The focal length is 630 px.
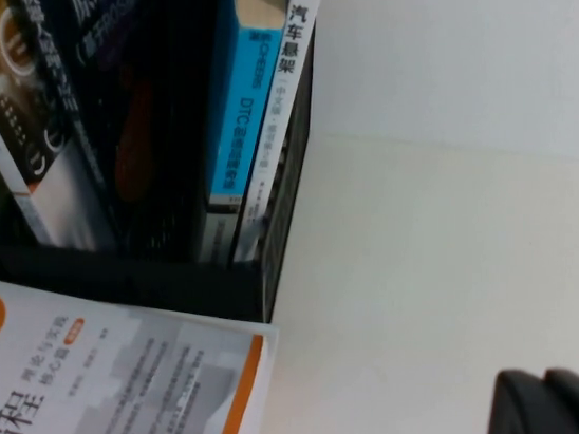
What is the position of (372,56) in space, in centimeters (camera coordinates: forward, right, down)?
(55.8, 7.1, -13.9)

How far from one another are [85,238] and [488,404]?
29.4 centimetres

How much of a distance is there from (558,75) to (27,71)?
41.5cm

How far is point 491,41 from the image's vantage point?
53.1 centimetres

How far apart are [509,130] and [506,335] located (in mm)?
214

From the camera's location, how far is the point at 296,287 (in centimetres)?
48.3

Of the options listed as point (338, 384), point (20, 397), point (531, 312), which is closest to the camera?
point (20, 397)

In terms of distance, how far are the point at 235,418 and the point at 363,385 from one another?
116mm

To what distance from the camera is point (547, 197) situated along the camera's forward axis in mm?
562

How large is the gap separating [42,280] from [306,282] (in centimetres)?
19.0

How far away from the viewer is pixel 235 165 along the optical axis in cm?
35.4

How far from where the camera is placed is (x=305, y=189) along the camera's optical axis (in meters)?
0.56

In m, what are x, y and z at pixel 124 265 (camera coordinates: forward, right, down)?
(0.381, -0.100, 0.029)

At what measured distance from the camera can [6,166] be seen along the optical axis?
36.2 centimetres

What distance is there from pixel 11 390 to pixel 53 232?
0.10 m

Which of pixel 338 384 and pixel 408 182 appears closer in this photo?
pixel 338 384

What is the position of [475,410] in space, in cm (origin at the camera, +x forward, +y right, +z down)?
(41.4, 12.1, 12.6)

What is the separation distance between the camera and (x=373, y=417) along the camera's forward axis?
0.41 meters

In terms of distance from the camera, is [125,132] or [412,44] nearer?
[125,132]

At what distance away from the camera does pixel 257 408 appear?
1.173 feet

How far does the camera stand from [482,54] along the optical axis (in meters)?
0.54

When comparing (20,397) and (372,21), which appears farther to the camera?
(372,21)

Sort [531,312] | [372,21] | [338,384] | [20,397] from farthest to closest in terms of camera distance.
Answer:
1. [372,21]
2. [531,312]
3. [338,384]
4. [20,397]
